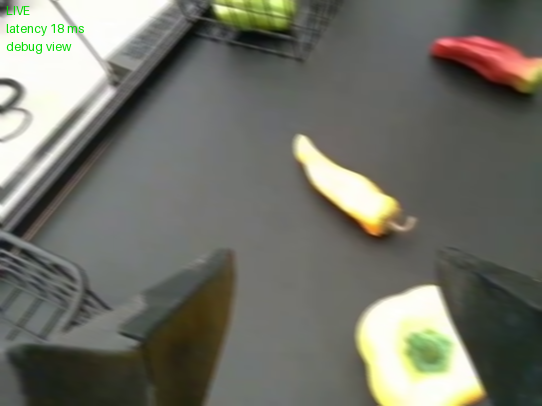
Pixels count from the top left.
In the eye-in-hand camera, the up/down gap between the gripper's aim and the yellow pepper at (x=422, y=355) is 9.6 centimetres down.
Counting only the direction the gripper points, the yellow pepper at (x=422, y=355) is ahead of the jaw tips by 7.1 centimetres.
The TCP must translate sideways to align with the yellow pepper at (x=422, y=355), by 5.9 centimetres to the right.
